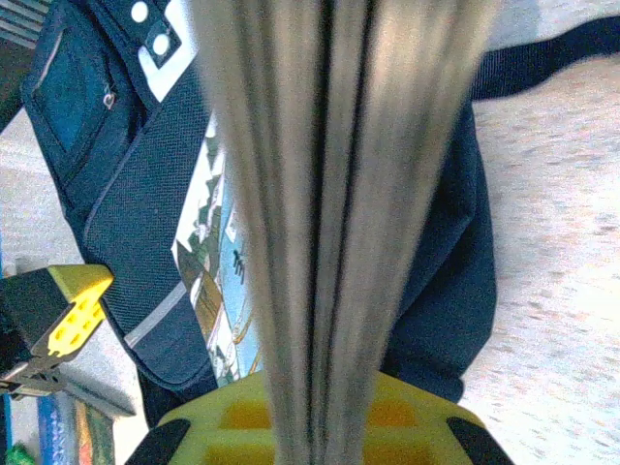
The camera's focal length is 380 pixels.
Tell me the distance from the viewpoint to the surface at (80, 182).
11.8 in

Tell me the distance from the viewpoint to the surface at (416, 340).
6.7 in

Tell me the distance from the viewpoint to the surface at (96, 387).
16.7 in

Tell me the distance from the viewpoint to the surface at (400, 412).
2.7 in

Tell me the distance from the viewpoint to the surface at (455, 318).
6.8 in

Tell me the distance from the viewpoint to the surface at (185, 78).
9.3 in

